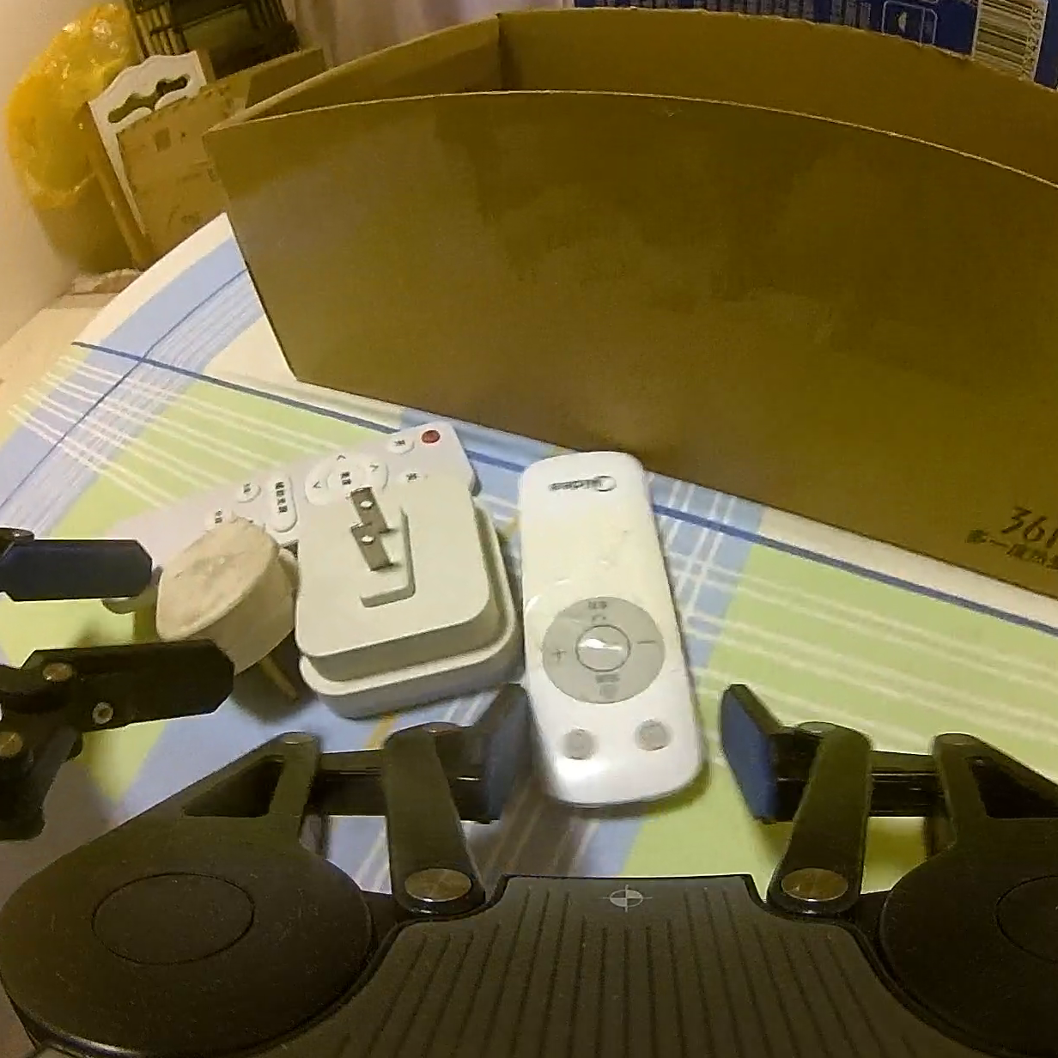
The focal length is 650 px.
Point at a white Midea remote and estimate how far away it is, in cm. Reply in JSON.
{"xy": [610, 690], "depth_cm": 15.9}
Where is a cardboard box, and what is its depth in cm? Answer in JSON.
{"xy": [867, 282], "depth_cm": 13.3}
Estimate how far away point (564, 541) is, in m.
0.190
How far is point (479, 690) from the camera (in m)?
0.175
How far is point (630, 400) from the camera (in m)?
0.198
